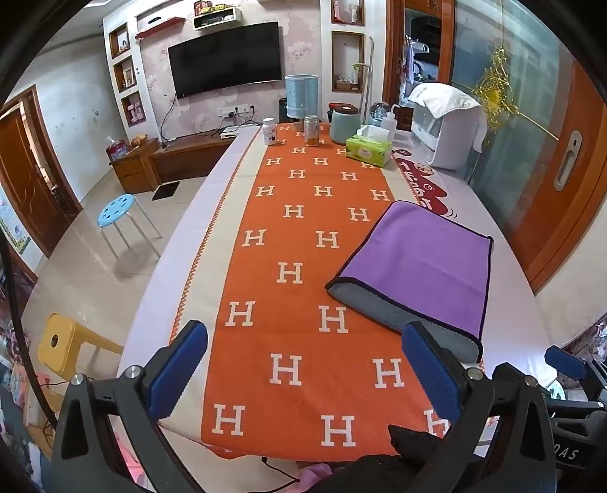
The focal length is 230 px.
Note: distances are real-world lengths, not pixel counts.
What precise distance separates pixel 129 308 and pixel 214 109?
2002 mm

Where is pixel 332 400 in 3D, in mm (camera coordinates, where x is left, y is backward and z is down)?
(-41, -272, 195)

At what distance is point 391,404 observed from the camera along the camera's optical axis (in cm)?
26.0

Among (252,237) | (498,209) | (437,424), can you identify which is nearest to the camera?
(437,424)

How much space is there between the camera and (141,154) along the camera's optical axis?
69.40 inches

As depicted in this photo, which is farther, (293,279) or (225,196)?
(225,196)

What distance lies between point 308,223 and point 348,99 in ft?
6.28

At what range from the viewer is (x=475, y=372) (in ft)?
0.20

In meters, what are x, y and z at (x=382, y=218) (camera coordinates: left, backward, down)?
(-0.179, -0.494, -0.085)

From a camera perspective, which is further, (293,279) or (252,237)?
(252,237)

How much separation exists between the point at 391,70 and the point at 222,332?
6.006ft

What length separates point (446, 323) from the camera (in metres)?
0.31

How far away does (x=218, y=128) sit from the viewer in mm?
2088

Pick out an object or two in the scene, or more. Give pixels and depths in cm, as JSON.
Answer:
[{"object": "green tissue box", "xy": [369, 149], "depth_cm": 64.5}, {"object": "teal jar", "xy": [344, 123], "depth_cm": 71.4}, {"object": "white bottle", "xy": [269, 131], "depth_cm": 75.3}, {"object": "can", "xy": [312, 129], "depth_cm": 72.7}, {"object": "purple towel", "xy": [421, 261], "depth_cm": 41.6}, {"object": "orange H-patterned cloth", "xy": [296, 273], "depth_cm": 41.5}]

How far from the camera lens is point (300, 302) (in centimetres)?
37.8

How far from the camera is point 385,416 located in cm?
25.0

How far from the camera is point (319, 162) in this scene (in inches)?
27.06

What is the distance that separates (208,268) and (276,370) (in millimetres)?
235
